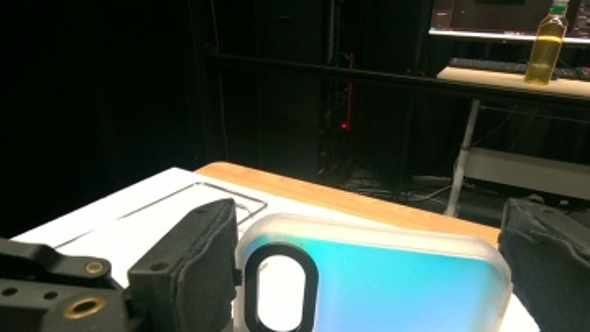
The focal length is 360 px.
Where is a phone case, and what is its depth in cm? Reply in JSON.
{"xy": [403, 291], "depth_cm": 8.5}
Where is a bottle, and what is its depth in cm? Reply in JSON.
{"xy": [553, 23], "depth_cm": 103.5}
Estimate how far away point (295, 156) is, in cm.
165.8
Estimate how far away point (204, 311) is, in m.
0.070
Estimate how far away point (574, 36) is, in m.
1.314
